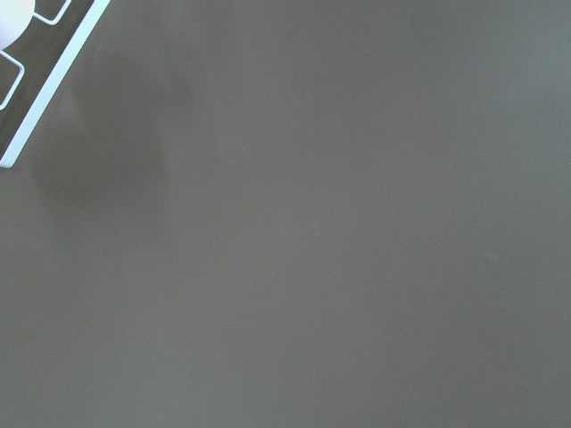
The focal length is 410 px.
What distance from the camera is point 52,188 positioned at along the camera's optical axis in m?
0.296

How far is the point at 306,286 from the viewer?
10.89 inches

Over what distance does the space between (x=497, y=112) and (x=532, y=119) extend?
23mm

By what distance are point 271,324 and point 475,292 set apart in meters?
0.134

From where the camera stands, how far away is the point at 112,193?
11.48 inches

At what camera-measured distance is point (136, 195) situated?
0.290m

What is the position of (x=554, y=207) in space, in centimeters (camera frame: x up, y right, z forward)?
(0.6, 17.3, 26.7)

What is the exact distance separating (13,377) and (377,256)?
269mm

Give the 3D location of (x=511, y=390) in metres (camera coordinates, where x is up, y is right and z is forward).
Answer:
(-0.111, 0.145, 0.265)

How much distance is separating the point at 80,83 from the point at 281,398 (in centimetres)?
26.1

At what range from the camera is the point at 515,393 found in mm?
265

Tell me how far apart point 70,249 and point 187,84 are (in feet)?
0.468

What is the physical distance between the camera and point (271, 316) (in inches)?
10.94

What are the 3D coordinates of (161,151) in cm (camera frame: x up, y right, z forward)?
(4.6, -8.6, 28.9)

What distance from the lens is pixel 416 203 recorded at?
0.273 m

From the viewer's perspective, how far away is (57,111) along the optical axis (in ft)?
0.980

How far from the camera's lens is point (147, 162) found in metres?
0.290

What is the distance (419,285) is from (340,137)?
0.111 metres
